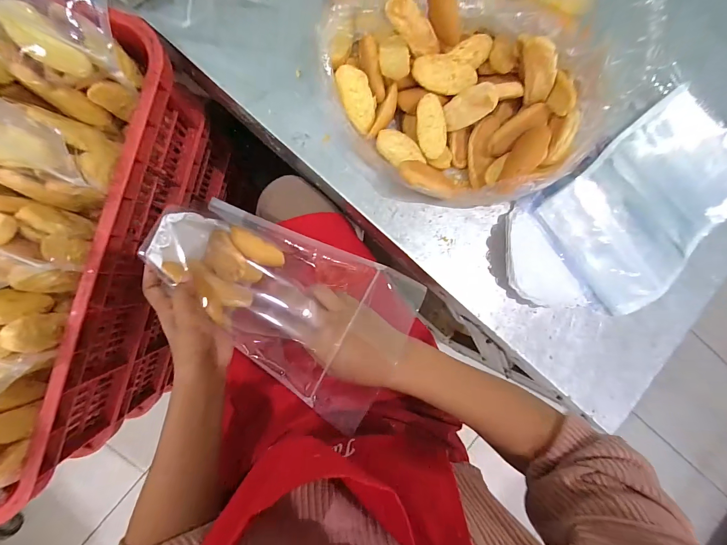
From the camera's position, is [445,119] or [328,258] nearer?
[328,258]

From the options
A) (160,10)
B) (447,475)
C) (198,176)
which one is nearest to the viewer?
(447,475)

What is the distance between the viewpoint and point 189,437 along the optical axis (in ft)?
1.11

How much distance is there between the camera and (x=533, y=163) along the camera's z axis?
0.41 meters

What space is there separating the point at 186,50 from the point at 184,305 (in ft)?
1.12

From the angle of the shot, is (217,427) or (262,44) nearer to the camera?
(217,427)

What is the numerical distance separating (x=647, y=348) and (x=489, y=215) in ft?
0.99

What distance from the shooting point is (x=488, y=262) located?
0.46 meters

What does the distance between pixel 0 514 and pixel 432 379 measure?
48.7 centimetres

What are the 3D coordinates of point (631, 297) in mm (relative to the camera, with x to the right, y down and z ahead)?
(380, 36, 456)

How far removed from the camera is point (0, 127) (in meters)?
0.30

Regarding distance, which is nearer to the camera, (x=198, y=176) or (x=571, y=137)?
(x=571, y=137)

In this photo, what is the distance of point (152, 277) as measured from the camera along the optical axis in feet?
1.19

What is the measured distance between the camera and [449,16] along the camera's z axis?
39.3 cm

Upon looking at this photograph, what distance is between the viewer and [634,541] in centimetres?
20.9

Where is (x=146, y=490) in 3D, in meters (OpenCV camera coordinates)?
(-0.218, 0.219, 0.323)

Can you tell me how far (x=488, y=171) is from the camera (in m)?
0.43

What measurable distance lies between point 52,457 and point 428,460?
0.44 metres

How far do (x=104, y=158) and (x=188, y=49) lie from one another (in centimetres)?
18.3

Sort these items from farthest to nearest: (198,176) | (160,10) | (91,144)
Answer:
1. (198,176)
2. (160,10)
3. (91,144)

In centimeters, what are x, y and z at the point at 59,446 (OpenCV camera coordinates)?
(-36.3, 20.7, 38.5)

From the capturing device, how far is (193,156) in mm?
523

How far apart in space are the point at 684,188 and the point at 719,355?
4.027ft
